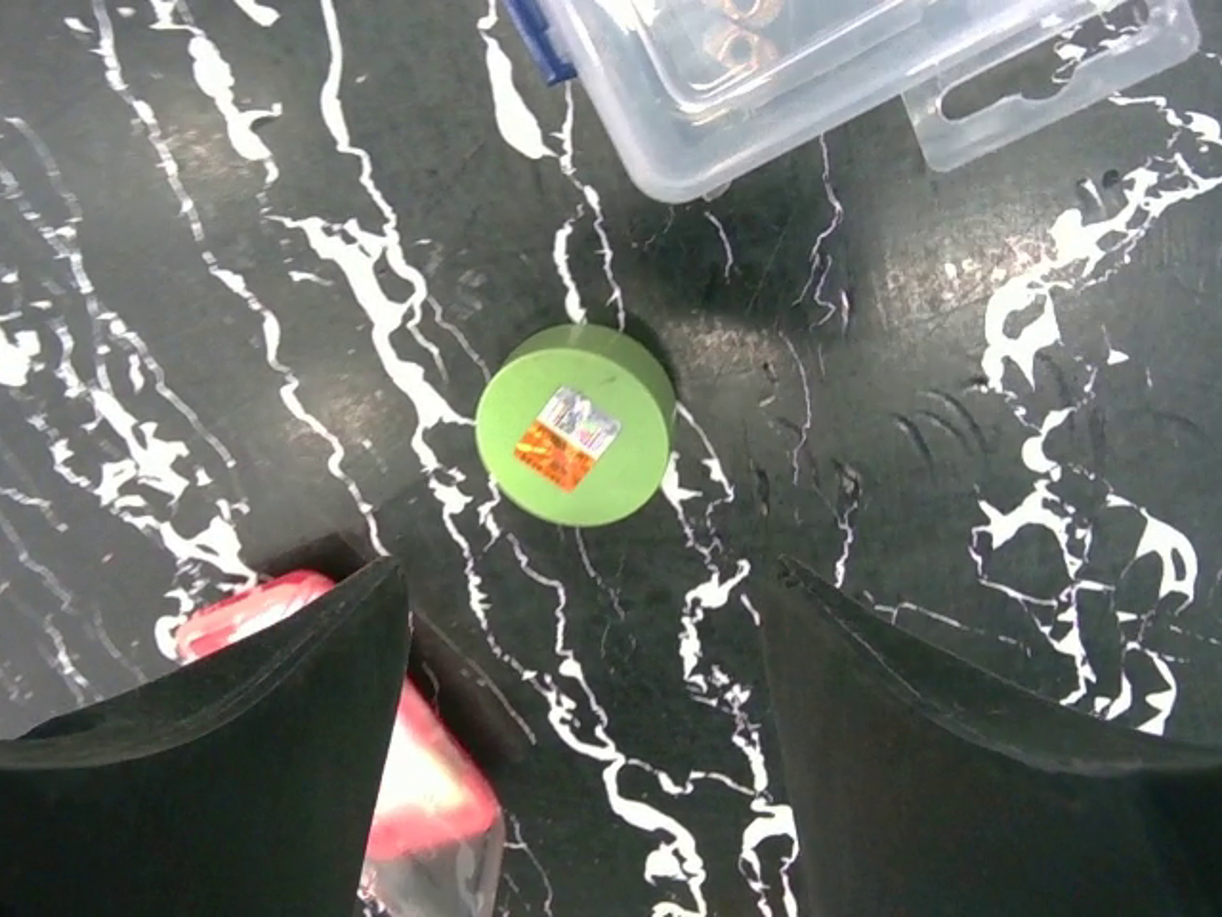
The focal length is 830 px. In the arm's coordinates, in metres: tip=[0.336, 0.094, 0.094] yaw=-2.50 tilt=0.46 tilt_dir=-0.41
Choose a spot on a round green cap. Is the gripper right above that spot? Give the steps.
Round green cap: pixel (577, 402)
Going straight down, the gripper lands at: (640, 434)
Offset right in the image ~ -0.015 m
Offset up in the image ~ 0.008 m
Image right, in the arm's axes = (cos(yaw), sin(yaw)) = (cos(-2.50), sin(-2.50)) = (-0.801, -0.598)
Image up, in the arm's axes = (-sin(yaw), cos(yaw)) = (0.598, -0.801)
Move = offset right * image right + offset up * image up = -0.015 * (-0.801, -0.598) + 0.008 * (0.598, -0.801) = (0.017, 0.003) m
Goal = tip + move = (0.336, 0.094) + (0.017, 0.003) = (0.353, 0.097) m
Length of the move = sqrt(0.017**2 + 0.003**2) = 0.017 m
Lined up (within 0.02 m)? 0.017 < 0.02, so yes
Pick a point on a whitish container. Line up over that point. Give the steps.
Whitish container: pixel (718, 77)
Going straight down, the gripper lands at: (640, 434)
Offset right in the image ~ 0.016 m
Offset up in the image ~ 0.080 m
Image right, in the arm's axes = (cos(yaw), sin(yaw)) = (cos(-2.50), sin(-2.50)) = (-0.801, -0.598)
Image up, in the arm's axes = (-sin(yaw), cos(yaw)) = (0.598, -0.801)
Move = offset right * image right + offset up * image up = 0.016 * (-0.801, -0.598) + 0.080 * (0.598, -0.801) = (0.035, -0.074) m
Goal = tip + move = (0.336, 0.094) + (0.035, -0.074) = (0.371, 0.020) m
Length of the move = sqrt(0.035**2 + (-0.074)**2) = 0.082 m
Already lined up (within 0.02 m)? 0.082 >= 0.02, so no
